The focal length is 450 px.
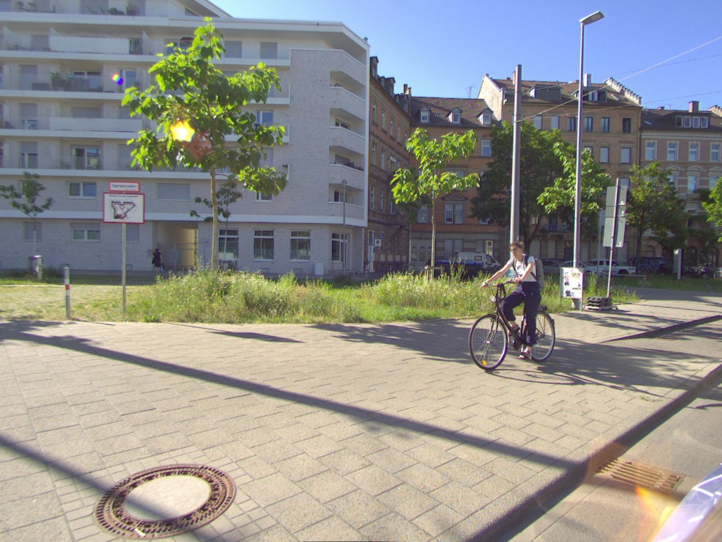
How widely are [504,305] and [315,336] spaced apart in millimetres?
3061

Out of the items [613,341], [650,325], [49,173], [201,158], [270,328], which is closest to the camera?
[270,328]

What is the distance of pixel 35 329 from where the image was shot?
7077 millimetres

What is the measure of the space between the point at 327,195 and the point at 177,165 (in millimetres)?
24215

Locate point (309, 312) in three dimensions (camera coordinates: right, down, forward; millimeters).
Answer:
(-1102, 852, 9567)

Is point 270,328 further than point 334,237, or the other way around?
point 334,237

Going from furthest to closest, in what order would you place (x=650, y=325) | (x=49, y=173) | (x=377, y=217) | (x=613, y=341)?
1. (x=377, y=217)
2. (x=49, y=173)
3. (x=650, y=325)
4. (x=613, y=341)

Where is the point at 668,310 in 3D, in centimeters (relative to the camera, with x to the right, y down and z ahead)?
(940, 117, 1403)

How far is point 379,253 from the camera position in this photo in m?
40.9

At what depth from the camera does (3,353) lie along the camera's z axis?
5508 millimetres

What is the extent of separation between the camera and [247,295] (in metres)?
9.83

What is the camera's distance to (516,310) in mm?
6351

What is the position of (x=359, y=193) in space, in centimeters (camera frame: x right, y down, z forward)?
(-18, -622, 3731)

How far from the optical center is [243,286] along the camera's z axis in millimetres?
10139

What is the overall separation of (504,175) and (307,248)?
50.7 feet

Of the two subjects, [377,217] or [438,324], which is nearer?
[438,324]

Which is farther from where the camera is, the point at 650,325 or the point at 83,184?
the point at 83,184

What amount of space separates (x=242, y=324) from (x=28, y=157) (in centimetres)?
3378

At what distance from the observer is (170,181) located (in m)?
33.3

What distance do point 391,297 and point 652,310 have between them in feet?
27.0

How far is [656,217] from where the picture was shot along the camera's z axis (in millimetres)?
33816

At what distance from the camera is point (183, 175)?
32.7m

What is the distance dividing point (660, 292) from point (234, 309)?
20305mm
